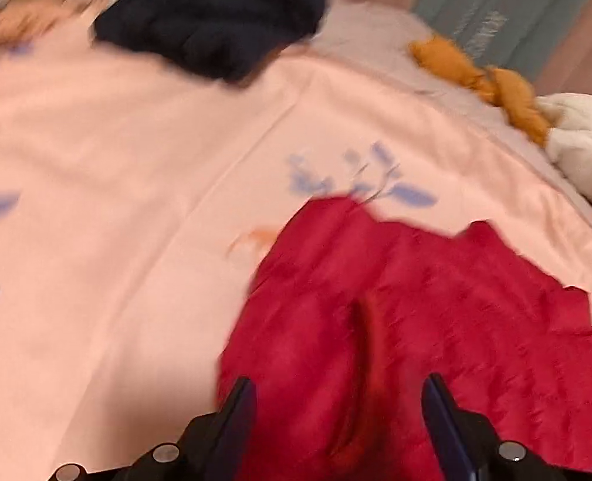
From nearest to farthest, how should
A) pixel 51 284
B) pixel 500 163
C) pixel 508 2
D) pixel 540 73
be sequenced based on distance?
pixel 51 284
pixel 500 163
pixel 508 2
pixel 540 73

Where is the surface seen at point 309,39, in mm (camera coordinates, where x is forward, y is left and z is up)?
(476, -11, 299)

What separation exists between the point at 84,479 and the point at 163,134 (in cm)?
31.1

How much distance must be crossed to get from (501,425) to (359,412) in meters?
0.083

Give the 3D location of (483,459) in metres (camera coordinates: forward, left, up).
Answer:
(0.063, -0.042, -0.049)

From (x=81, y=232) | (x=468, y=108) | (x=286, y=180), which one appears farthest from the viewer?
(x=468, y=108)

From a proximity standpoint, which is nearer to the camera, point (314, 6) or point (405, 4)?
point (314, 6)

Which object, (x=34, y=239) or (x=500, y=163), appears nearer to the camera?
(x=34, y=239)

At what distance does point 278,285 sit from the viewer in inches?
7.55

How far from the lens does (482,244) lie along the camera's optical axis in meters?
0.311

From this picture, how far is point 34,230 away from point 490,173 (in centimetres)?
51.4

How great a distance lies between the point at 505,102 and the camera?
2.095 ft

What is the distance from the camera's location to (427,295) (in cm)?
21.7

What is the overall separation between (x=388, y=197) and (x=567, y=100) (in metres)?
0.515

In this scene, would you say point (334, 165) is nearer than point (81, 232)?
No

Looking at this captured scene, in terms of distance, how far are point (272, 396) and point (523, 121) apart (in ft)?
2.252

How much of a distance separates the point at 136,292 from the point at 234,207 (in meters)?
0.106

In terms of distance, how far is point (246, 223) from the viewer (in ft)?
0.895

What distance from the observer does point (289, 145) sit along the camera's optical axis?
0.371 metres

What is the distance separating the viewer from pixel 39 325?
0.552 ft

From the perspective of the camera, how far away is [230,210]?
277 mm

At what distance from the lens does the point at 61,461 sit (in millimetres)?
125

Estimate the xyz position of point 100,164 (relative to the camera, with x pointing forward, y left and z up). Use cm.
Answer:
(26.8, 16.4, 6.8)
